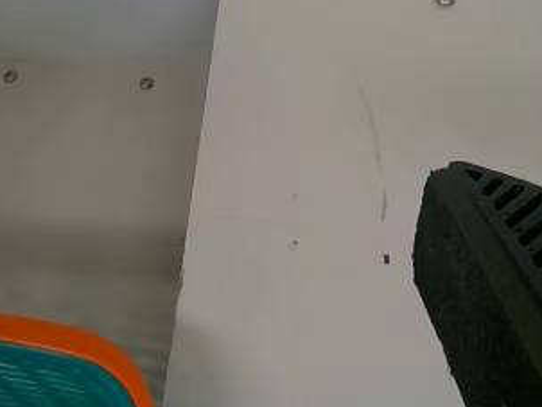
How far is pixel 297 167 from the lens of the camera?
0.491 meters

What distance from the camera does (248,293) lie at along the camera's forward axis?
45.9 cm

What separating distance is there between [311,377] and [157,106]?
1.143 feet

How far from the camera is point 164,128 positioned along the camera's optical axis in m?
0.680

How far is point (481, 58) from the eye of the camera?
0.520 m

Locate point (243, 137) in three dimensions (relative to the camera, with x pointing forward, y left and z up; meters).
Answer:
(0.501, 0.020, 0.048)

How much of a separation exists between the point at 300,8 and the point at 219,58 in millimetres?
77

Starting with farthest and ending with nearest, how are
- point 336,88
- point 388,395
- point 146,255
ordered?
point 146,255, point 336,88, point 388,395

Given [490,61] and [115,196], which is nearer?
[490,61]

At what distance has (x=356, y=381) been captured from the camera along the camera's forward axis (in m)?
0.439

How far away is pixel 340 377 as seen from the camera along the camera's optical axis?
0.440 m

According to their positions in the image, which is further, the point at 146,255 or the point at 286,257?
the point at 146,255

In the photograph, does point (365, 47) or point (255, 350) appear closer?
point (255, 350)

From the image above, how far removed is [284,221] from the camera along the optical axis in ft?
1.565

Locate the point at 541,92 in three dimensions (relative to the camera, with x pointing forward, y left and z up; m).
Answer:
(0.509, -0.192, 0.080)

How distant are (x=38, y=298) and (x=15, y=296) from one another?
0.021 metres

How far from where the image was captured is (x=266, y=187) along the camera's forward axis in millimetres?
487

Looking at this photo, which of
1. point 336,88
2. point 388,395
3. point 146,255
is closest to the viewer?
point 388,395

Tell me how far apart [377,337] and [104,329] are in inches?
10.43

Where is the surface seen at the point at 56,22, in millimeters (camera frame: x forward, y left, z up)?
(633, 202, 170)

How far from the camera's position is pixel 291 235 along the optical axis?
1.552 ft

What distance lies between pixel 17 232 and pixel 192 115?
0.658ft

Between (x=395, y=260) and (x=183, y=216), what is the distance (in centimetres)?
24.3
